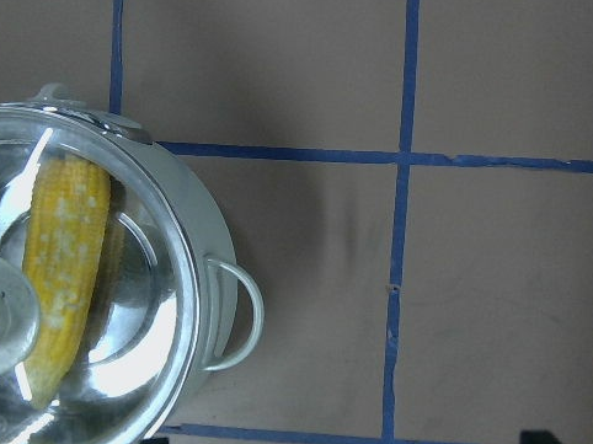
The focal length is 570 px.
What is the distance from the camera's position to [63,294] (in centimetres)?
39.0

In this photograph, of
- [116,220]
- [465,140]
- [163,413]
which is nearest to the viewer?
[163,413]

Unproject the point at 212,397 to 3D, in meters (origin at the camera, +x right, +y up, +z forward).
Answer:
(-0.071, -0.148, 0.479)

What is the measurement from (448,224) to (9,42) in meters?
0.394

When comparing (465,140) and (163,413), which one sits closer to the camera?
(163,413)

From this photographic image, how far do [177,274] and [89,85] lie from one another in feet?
0.724

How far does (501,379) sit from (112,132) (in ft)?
1.155

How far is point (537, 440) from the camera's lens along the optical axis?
13.4cm

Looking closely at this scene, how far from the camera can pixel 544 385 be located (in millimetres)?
460

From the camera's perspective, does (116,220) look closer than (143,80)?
Yes

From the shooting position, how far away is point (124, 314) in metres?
0.440

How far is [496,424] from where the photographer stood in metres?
0.463

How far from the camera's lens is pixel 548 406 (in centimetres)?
46.0

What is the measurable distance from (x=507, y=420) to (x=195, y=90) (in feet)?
1.220

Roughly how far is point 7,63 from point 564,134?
45.9 cm

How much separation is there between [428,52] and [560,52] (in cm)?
10.3

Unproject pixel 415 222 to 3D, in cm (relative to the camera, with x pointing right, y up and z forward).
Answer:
(9.6, 0.0, 46.4)

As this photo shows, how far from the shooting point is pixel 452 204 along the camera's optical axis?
0.461m

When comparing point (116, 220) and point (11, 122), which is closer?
point (11, 122)

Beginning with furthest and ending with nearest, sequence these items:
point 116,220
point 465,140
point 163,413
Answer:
point 465,140
point 116,220
point 163,413

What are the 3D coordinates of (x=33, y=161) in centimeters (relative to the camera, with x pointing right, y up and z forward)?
(-17.7, 4.1, 38.8)

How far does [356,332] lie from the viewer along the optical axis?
46.9 cm

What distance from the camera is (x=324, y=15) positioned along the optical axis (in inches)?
18.29
